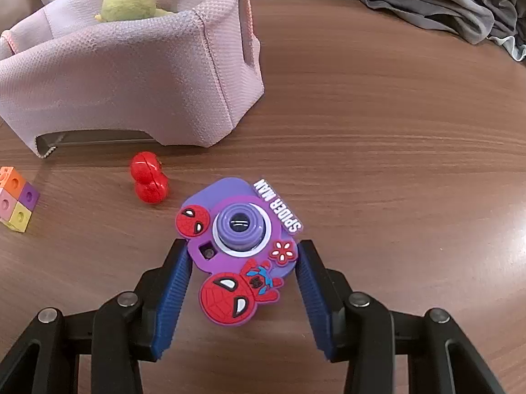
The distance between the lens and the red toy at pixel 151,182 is 0.16m.
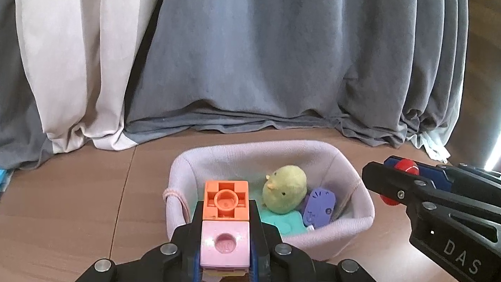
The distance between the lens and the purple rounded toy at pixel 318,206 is 0.27m.
